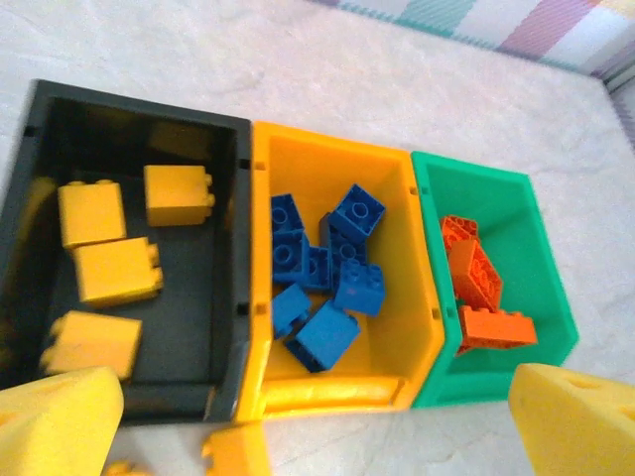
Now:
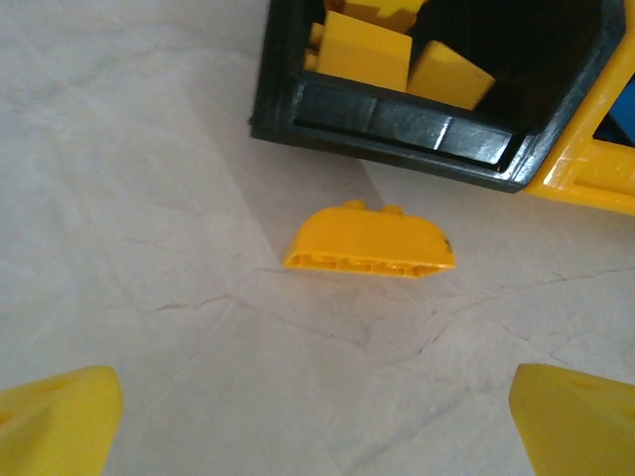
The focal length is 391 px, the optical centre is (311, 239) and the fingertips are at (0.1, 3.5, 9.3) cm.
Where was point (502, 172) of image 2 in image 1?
[204, 416]
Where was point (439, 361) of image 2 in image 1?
out of view
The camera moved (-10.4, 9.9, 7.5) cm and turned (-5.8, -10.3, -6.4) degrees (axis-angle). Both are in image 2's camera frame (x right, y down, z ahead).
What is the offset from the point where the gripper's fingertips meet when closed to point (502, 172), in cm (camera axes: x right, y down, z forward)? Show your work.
In image 1: (204, 416)
Lens distortion: small
With the camera's turn undone = (204, 416) rotated by (5.8, 10.3, 6.4) degrees = (264, 357)
Shift in x = 264 - 502 = -238 px
Pixels from centre = 264 - 311 = -47 px
Depth = (focal length × move right - pixels from centre × move ahead) / shift = (391 × (-10.4) - (-47) × 7.5) / (-238) = (-4066.4 - (-352.5)) / (-238) = -3713.9 / (-238) = 15.6 cm
Right of the camera = (x - centre x) × depth / focal length = (502 - 311) × 15.6 / 391 = 7.6 cm
Down from the camera = (y - centre y) × depth / focal length = (172 - 239) × 15.6 / 391 = -2.7 cm
From the fingertips = (right, down, depth) - fingertips = (7.6, -2.7, 15.6) - (0.1, 3.5, 9.3) = (7.5, -6.2, 6.3) cm
Between the fingers? no
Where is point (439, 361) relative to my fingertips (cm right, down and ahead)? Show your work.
In image 1: out of view, so can't triangulate
Depth ≈ 17.2 cm
Right of the camera = (x - centre x) × depth / focal length = (439 - 311) × 17.2 / 391 = 5.6 cm
Down from the camera = (y - centre y) × depth / focal length = (361 - 239) × 17.2 / 391 = 5.4 cm
From the fingertips = (right, down, depth) - fingertips = (5.6, 5.4, 17.2) - (0.1, 3.5, 9.3) = (5.5, 1.9, 7.9) cm
Between the fingers? no
